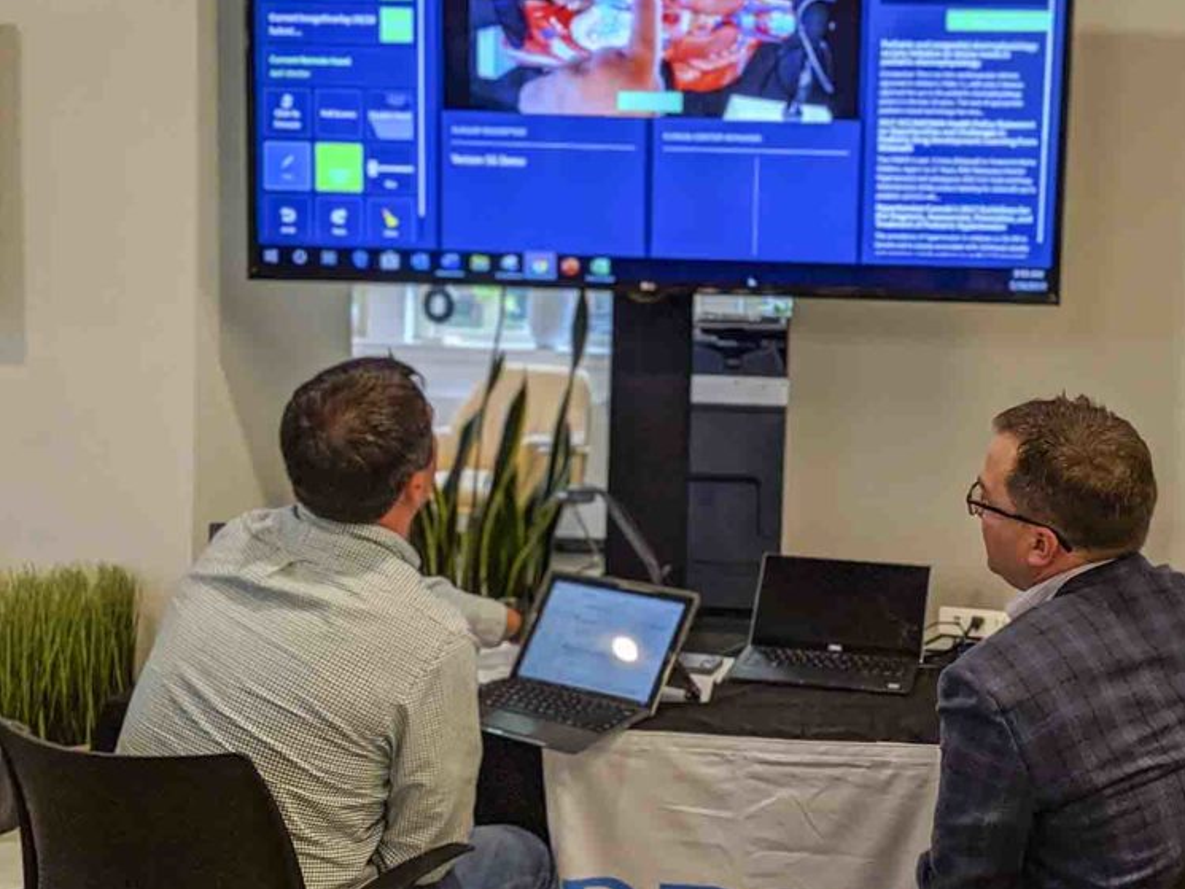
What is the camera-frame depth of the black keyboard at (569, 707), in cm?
237.5
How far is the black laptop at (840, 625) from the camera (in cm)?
268.6
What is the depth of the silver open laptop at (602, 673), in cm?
244.7
